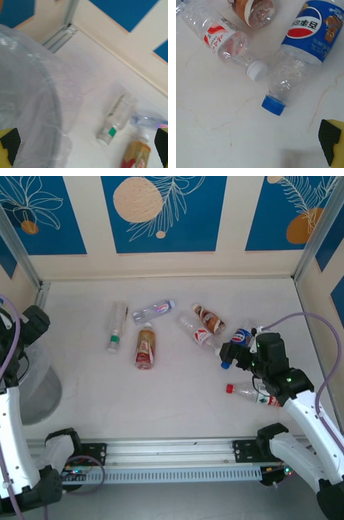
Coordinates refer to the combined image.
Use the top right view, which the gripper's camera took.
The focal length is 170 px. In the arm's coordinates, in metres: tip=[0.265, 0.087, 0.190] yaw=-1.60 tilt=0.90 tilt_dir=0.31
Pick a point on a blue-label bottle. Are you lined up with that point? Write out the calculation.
Blue-label bottle: pixel (312, 39)
Spot straight below the gripper: (285, 129)
Error right in the picture ≈ 0.053 m
Error up in the picture ≈ 0.112 m
Picture right, in the arm's axes = (cos(yaw), sin(yaw)) = (cos(-1.60), sin(-1.60)) = (-0.029, -1.000)
Picture up, in the arm's axes = (-sin(yaw), cos(yaw)) = (1.000, -0.029)
Move = error right × picture right + error up × picture up = 0.053 × (-0.029, -1.000) + 0.112 × (1.000, -0.029) = (0.110, -0.056) m
Goal = tip + move = (0.265, 0.087) + (0.110, -0.056) = (0.375, 0.031) m
Distance to move = √(0.110² + (-0.056)²) = 0.123 m
Lined up (within 0.02 m)? 0.123 ≥ 0.02, so no
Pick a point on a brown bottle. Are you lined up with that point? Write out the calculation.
Brown bottle: pixel (248, 2)
Spot straight below the gripper: (285, 129)
Error right in the picture ≈ -0.032 m
Error up in the picture ≈ 0.193 m
Picture right, in the arm's axes = (cos(yaw), sin(yaw)) = (cos(-1.60), sin(-1.60)) = (-0.029, -1.000)
Picture up, in the arm's axes = (-sin(yaw), cos(yaw)) = (1.000, -0.029)
Move = error right × picture right + error up × picture up = -0.032 × (-0.029, -1.000) + 0.193 × (1.000, -0.029) = (0.194, 0.026) m
Goal = tip + move = (0.265, 0.087) + (0.194, 0.026) = (0.459, 0.113) m
Distance to move = √(0.194² + 0.026²) = 0.196 m
Lined up (within 0.02 m)? 0.196 ≥ 0.02, so no
